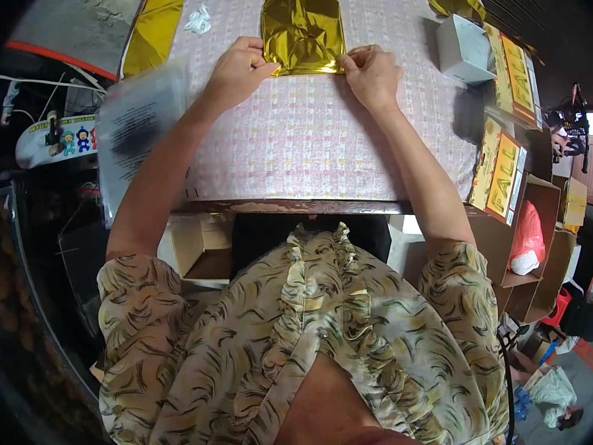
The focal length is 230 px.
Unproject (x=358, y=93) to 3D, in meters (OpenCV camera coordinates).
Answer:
(0.087, -0.183, 0.278)

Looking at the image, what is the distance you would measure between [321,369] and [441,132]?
410 mm

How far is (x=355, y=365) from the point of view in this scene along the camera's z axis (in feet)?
0.570

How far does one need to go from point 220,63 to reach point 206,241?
948 mm

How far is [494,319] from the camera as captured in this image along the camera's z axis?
0.622ft

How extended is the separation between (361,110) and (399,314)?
0.305 meters

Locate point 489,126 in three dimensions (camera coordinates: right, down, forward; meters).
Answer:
(0.388, -0.194, 0.306)

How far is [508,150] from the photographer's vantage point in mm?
313

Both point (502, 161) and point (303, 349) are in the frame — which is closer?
point (303, 349)

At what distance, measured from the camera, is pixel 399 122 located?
264 mm

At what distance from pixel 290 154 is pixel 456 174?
1.002ft

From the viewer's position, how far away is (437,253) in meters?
0.285

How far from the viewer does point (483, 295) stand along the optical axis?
202 millimetres

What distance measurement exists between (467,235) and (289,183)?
0.280 metres

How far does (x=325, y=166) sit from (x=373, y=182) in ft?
0.270

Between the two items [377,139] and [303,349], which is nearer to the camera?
[303,349]

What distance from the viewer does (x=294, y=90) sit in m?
0.325

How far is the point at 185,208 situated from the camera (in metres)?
0.339

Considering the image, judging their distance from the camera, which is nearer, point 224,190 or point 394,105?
point 394,105

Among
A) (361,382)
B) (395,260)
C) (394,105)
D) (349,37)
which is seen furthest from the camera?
(395,260)

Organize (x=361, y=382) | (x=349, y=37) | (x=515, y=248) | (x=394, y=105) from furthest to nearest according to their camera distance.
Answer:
(x=515, y=248) > (x=349, y=37) > (x=394, y=105) > (x=361, y=382)

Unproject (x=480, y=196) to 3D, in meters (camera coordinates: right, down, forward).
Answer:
(0.359, -0.051, 0.338)

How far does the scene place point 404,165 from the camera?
0.956 feet
